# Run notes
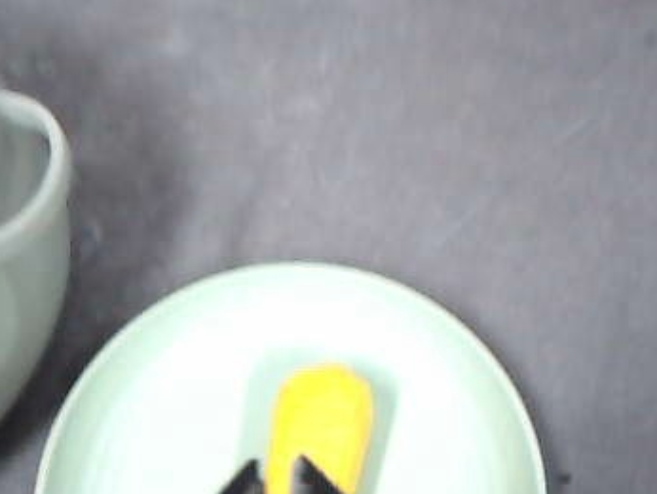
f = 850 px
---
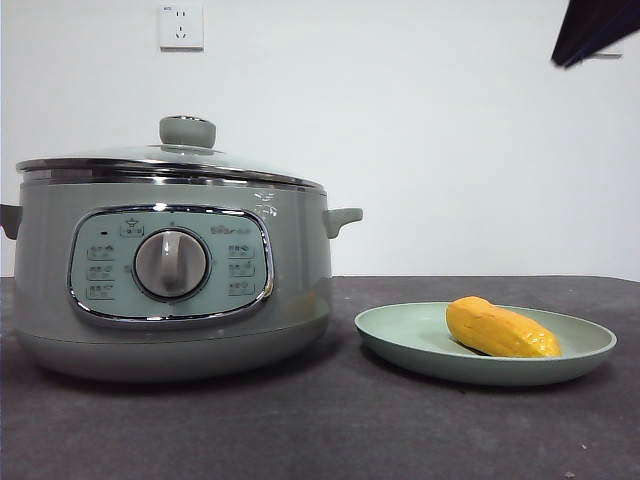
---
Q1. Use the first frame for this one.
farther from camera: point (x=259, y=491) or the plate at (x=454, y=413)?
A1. That would be the plate at (x=454, y=413).

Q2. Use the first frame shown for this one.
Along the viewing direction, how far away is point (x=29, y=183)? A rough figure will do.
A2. The depth is 317 millimetres.

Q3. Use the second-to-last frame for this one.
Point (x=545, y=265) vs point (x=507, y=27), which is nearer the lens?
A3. Point (x=545, y=265) is closer.

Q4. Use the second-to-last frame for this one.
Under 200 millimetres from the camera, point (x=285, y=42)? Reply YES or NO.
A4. NO

